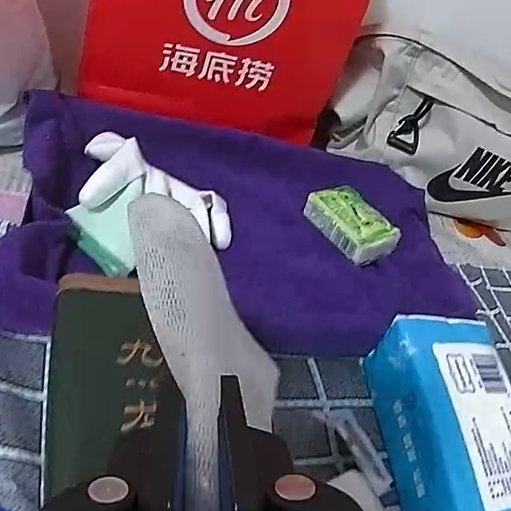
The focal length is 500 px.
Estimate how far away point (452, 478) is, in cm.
22.9
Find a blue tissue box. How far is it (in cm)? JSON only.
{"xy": [458, 423], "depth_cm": 25.1}
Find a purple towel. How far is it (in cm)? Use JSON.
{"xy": [286, 260], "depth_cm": 39.0}
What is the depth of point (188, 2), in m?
0.361
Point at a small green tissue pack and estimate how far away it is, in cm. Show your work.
Pixel: (356, 227)
Endpoints: (317, 191), (386, 255)
Apparent span = √((386 - 317)² + (255 - 191)²) = 94 px
Actual span ≈ 8.1 cm
Depth = focal length × actual span / apparent span = 500 × 8.1 / 94 = 43.1 cm
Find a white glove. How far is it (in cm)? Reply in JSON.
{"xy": [139, 178], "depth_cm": 35.9}
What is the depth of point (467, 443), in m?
0.242
